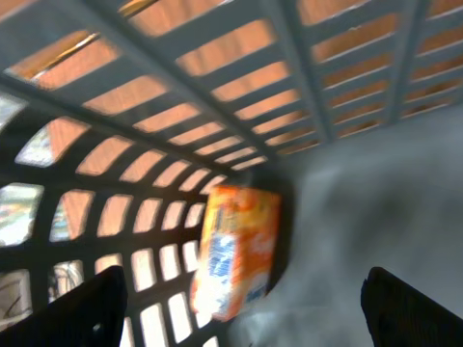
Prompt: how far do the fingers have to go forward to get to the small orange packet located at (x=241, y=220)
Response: 0.079 m.

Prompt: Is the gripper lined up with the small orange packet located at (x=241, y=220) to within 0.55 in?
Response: No.

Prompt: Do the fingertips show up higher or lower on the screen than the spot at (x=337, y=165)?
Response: Lower.

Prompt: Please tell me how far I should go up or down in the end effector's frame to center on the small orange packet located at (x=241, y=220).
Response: Down: 0.031 m.

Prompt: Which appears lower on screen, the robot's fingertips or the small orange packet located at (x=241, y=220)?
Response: The robot's fingertips.

